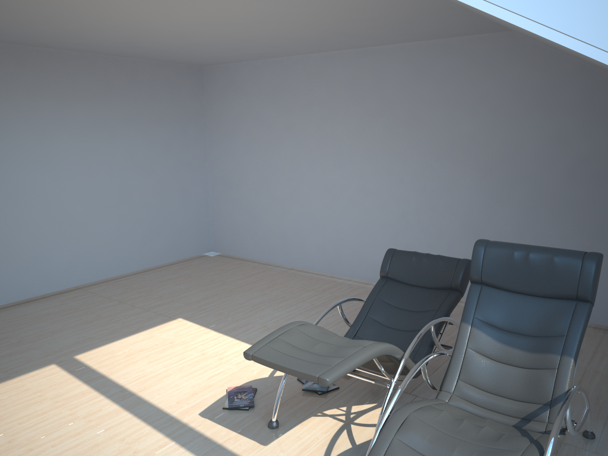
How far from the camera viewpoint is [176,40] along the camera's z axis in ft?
18.7

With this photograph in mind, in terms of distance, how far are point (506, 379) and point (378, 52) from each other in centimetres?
434

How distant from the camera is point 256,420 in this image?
12.0 feet

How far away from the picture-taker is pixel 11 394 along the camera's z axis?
4.05 metres

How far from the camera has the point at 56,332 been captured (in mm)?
5297

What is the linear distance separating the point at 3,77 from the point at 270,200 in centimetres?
359

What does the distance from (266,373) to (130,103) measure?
4.45m

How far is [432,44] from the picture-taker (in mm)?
5826

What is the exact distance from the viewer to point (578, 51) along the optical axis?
2.47m

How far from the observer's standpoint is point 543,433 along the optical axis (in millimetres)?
2769

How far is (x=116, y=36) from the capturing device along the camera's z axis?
17.7 ft

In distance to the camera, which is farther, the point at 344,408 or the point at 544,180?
the point at 544,180

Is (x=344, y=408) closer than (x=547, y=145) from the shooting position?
Yes

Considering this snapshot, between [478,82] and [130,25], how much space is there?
11.6ft

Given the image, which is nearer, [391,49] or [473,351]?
[473,351]

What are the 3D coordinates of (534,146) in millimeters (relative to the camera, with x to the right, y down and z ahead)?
(2340, -824, 5355)

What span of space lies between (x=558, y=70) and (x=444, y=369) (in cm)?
308

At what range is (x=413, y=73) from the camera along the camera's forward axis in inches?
237

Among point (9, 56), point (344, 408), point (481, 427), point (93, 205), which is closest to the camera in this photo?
point (481, 427)

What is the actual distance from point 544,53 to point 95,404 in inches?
200

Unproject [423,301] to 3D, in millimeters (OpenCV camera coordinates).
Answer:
(940, 579, 4157)

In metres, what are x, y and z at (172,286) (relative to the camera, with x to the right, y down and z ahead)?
(-1.70, 0.76, 6.81)

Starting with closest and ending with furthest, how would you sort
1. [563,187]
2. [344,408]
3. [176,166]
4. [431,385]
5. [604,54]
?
[604,54] → [431,385] → [344,408] → [563,187] → [176,166]
